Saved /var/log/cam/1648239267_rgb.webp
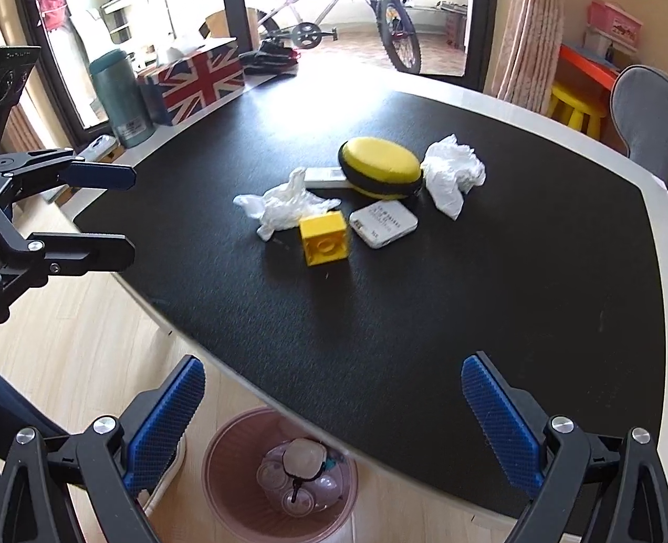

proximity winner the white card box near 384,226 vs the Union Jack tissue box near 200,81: The white card box.
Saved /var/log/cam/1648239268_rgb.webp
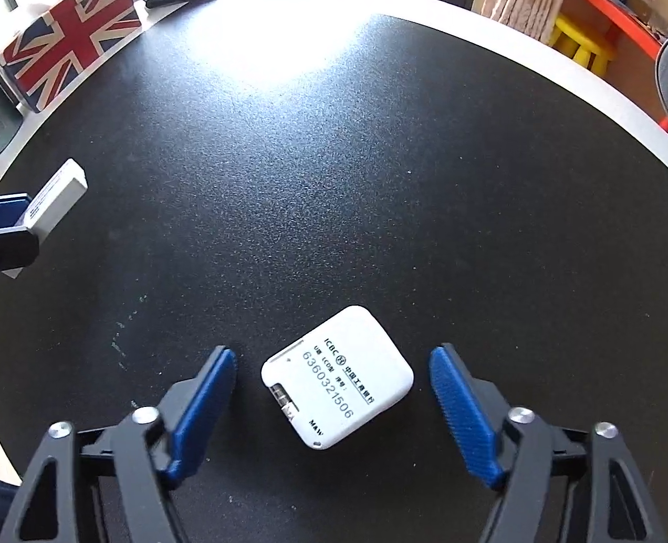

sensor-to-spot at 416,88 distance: 0.180 m.
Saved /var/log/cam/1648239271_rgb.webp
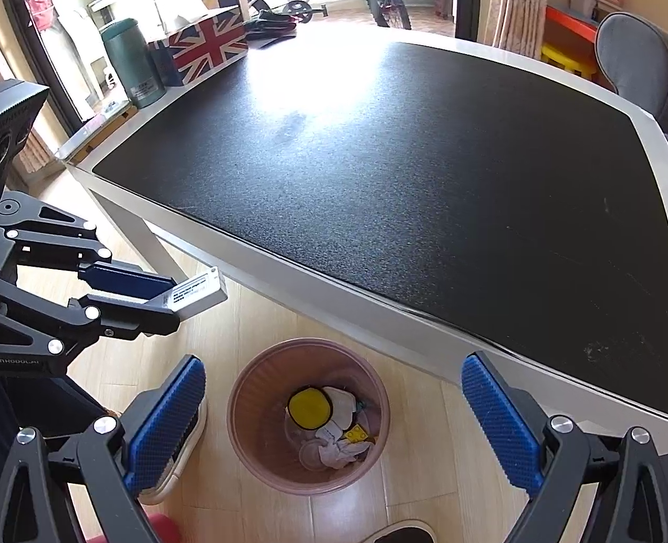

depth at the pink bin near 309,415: 0.524 m.
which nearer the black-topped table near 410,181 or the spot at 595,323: The spot at 595,323.
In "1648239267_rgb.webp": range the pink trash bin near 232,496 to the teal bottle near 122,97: 0.608 m.
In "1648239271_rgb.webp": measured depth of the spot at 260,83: 0.372 m.
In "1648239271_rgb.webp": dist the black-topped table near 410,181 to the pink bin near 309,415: 0.443 m.
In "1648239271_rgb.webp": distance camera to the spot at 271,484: 0.325 m.
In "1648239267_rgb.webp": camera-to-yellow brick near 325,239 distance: 0.228 m.
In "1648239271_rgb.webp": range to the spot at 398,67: 0.361 m.
